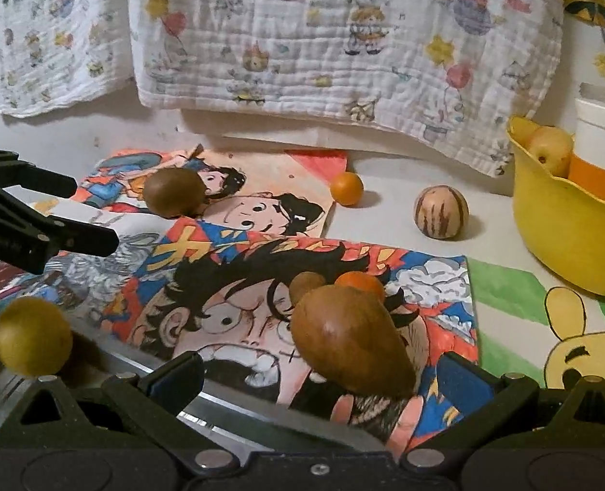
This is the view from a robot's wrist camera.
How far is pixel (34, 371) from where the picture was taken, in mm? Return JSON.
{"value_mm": 172}
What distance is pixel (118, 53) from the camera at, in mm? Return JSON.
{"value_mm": 389}
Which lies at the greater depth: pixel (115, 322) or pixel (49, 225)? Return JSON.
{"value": "pixel (115, 322)"}
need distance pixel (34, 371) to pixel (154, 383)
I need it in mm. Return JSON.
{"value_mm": 157}
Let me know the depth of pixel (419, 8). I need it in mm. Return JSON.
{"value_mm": 279}
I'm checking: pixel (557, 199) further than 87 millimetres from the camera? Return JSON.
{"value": true}
